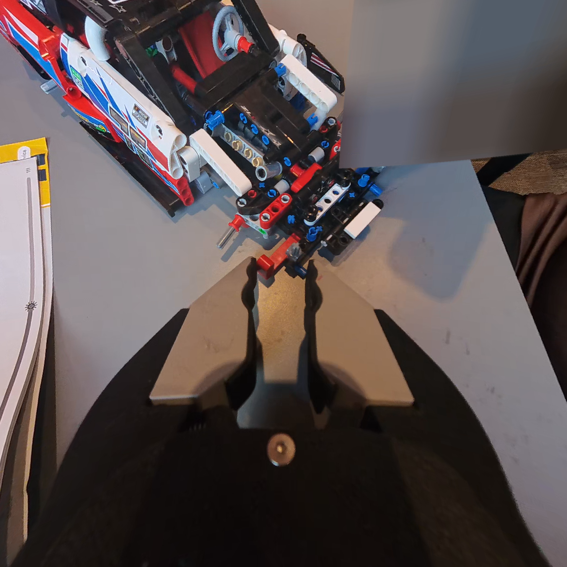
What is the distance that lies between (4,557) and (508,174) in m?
1.52

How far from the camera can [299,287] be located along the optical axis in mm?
153

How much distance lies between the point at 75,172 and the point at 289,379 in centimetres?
20.0

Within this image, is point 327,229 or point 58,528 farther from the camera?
point 327,229

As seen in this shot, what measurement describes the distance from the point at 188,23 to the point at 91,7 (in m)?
0.04

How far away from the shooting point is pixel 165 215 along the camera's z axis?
0.16 metres

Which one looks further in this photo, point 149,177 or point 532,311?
point 532,311

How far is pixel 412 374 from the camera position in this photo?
69 millimetres

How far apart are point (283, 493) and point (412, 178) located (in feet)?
0.66

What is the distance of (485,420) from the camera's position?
0.451ft

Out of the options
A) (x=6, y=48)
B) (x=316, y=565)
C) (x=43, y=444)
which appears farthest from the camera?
(x=6, y=48)

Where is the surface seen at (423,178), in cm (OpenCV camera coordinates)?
(10.3, -7.8, 17.6)

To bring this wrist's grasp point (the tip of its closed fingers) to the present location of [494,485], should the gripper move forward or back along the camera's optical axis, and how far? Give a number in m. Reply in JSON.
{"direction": "back", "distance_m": 0.104}

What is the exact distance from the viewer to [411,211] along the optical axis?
16.9 cm

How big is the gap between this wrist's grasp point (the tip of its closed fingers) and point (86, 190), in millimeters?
142

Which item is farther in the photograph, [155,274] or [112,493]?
[155,274]

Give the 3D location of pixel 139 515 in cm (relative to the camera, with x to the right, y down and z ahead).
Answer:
(-2.5, 4.0, 4.1)

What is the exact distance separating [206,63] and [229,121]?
0.05m

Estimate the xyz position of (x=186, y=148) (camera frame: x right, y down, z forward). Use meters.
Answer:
(-0.051, -0.071, 0.125)

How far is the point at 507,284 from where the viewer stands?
15.8 centimetres

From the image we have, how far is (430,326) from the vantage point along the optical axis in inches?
5.90

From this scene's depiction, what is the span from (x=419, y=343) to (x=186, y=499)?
0.14 meters

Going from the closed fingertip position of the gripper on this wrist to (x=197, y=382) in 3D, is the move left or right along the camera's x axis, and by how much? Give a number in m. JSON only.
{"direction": "left", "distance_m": 0.024}

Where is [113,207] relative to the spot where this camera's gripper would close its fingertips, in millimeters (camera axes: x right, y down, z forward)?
(-114, -36, 7)

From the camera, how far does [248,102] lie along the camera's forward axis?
0.12m

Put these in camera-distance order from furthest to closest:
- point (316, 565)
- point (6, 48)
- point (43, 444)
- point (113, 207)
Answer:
1. point (6, 48)
2. point (113, 207)
3. point (43, 444)
4. point (316, 565)

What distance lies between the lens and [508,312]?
154 mm
